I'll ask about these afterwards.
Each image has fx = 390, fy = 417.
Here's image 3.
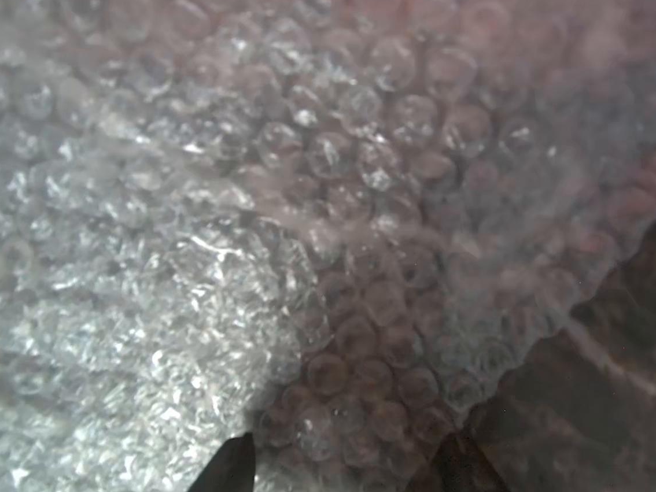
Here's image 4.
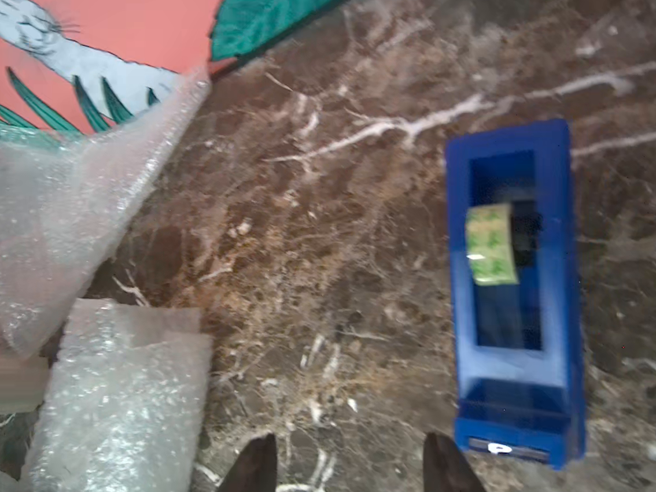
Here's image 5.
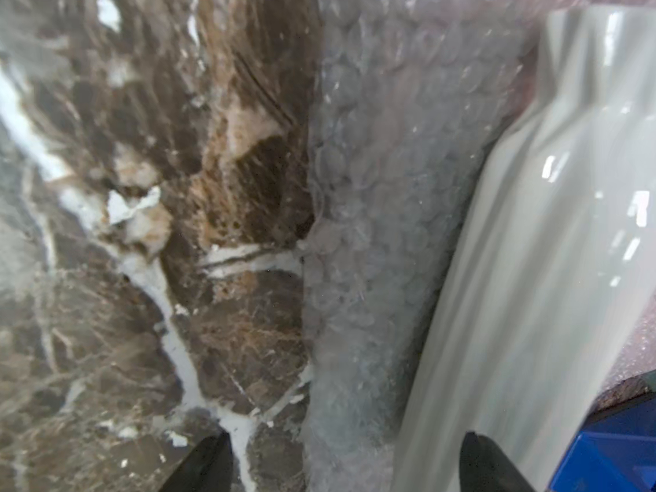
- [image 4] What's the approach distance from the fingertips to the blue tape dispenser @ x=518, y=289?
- 9.1 cm
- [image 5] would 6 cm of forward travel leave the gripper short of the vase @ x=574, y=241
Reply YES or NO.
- NO
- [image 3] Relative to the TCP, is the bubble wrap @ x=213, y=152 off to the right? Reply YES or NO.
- NO
